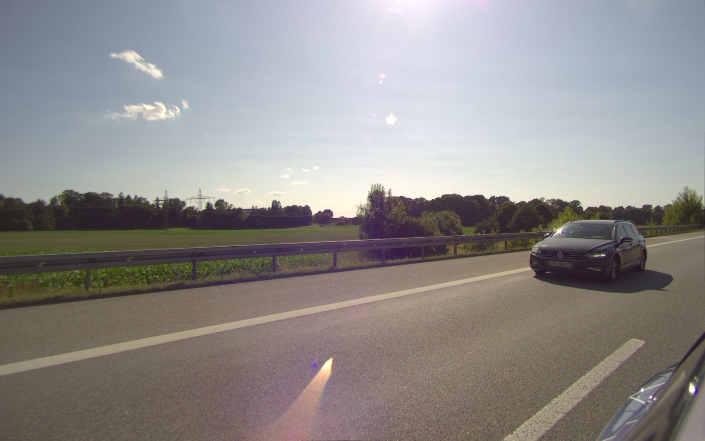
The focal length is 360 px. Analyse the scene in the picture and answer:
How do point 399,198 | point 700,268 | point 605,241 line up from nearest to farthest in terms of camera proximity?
point 605,241, point 700,268, point 399,198

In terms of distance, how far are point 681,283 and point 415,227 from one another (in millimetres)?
34421

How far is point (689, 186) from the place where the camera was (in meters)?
57.1

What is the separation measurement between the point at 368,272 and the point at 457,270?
94.8 inches

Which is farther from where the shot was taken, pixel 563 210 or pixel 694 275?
pixel 563 210

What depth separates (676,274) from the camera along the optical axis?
31.0 feet

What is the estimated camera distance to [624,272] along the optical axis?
9744mm

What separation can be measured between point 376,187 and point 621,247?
3406 centimetres

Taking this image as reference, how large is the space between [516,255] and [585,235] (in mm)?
3284

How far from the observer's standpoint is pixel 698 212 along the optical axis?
55.4 metres

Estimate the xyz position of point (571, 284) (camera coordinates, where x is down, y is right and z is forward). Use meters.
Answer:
(1.45, 4.96, 8.08)

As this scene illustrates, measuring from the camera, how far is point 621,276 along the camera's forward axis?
910cm

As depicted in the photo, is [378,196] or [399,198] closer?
[378,196]

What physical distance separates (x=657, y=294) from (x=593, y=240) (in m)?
2.03

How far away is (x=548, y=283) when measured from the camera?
26.7 ft

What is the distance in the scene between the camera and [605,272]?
331 inches

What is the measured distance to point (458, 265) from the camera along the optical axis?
10.7m

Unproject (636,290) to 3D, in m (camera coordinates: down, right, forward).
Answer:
(1.45, 5.92, 7.47)

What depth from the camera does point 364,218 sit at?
43367 mm

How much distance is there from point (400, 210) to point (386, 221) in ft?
8.58

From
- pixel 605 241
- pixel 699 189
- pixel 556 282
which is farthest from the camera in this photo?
pixel 699 189

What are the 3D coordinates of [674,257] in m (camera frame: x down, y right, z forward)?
(1.46, 12.11, 13.51)
